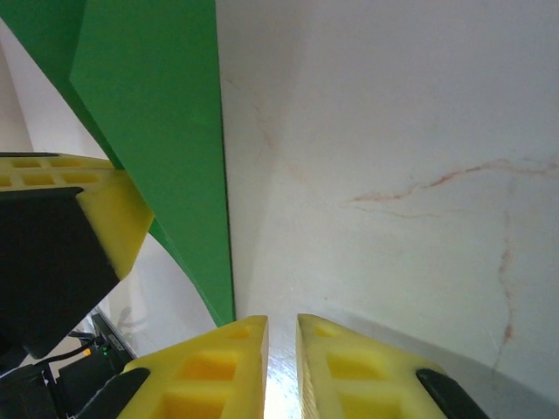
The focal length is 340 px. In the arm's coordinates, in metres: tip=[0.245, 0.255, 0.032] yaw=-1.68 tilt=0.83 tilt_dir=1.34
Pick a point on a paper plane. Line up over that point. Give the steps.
Paper plane: at (157, 131)
Where the gripper would land: (334, 299)
Gap right in the picture ≈ -0.066 m
Gap up in the picture ≈ 0.047 m
Picture right, in the arm's axes = (cos(yaw), sin(yaw)) = (cos(-1.68), sin(-1.68)) = (-0.109, -0.994)
Picture up, in the arm's axes = (-sin(yaw), cos(yaw)) = (0.994, -0.109)
Move = gap right × picture right + gap up × picture up = -0.066 × (-0.109, -0.994) + 0.047 × (0.994, -0.109) = (0.054, 0.060) m
New position = tip + move = (0.245, 0.255) + (0.054, 0.060) = (0.299, 0.315) m
Distance to move = √(0.054² + 0.060²) = 0.081 m
Lined up already (within 0.02 m)? 0.081 ≥ 0.02, so no
